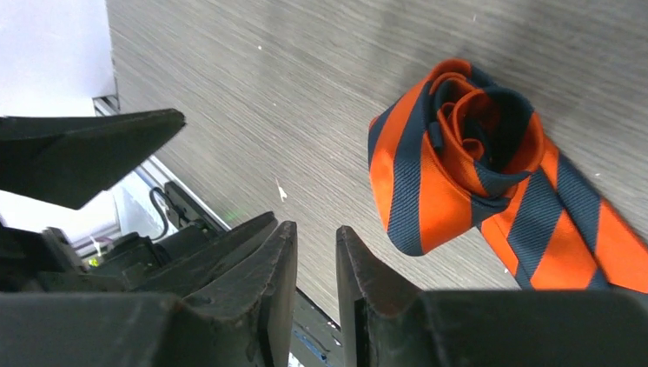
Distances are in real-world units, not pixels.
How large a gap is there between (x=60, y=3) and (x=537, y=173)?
574mm

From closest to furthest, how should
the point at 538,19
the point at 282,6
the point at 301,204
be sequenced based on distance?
the point at 538,19
the point at 282,6
the point at 301,204

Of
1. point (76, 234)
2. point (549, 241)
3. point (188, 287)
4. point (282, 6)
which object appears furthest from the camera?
point (76, 234)

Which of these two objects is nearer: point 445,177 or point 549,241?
point 445,177

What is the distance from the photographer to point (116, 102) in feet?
1.902

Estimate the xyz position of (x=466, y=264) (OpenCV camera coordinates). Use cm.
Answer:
(9.3, 5.4, 24.6)

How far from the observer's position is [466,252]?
0.796 feet

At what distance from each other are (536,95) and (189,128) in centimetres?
34.8

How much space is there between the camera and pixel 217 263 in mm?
152

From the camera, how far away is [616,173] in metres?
0.172

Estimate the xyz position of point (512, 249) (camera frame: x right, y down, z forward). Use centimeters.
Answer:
(10.6, 3.7, 21.1)

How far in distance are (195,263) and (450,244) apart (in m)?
0.169

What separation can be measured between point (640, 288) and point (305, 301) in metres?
0.284

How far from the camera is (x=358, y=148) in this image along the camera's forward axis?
0.269 m

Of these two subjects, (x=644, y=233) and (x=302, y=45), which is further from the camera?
(x=302, y=45)

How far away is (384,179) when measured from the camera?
194 mm

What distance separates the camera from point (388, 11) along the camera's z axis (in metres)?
0.216

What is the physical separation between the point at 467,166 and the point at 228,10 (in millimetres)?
246

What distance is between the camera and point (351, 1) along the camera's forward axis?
0.230m

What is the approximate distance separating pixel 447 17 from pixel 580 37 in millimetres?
62

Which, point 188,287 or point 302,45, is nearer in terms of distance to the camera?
point 188,287

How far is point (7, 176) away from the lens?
15.8 centimetres

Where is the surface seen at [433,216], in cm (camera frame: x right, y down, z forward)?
(5.0, 1.5, 17.1)
